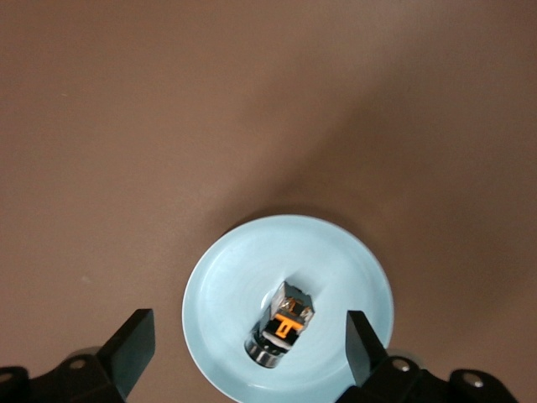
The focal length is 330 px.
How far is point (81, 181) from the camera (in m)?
0.29
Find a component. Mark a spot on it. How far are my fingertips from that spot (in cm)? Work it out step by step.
Where the fingertips would meet: pixel (250, 328), depth ≈ 16.4 cm
Component: pixel (289, 312), depth ≈ 26.2 cm
Ahead = object depth - fingertip depth = 26.2 - 16.4 = 9.8 cm
Right of the fingertips ≈ 2.5 cm
Down from the fingertips ≈ 2.5 cm
Distance = √(ahead² + right² + down²) = √(9.8² + 2.5² + 2.5²) = 10.4 cm
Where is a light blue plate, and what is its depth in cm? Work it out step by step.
Position in the image: (308, 252)
Edge pixels: (183, 308), (393, 308)
Span in the image = 393 - 183 = 210 px
Actual span ≈ 18.2 cm
Distance = focal length · actual span / span in the image = 330 · 18.2 / 210 = 28.6 cm
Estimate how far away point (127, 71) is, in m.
0.27
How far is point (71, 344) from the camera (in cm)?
30.8
